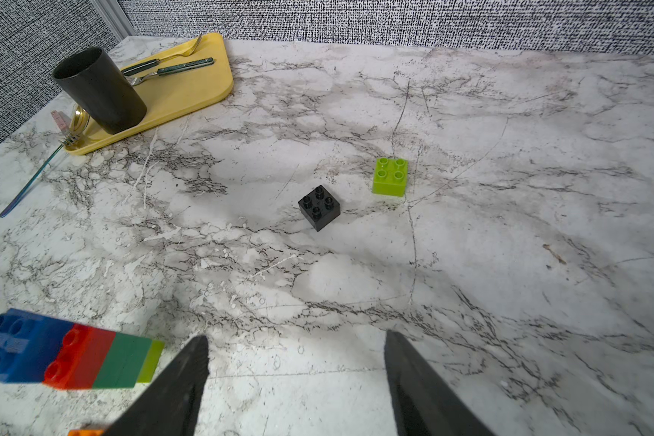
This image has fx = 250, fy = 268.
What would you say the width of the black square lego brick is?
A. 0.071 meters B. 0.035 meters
B
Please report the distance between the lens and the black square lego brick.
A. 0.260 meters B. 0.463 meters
A
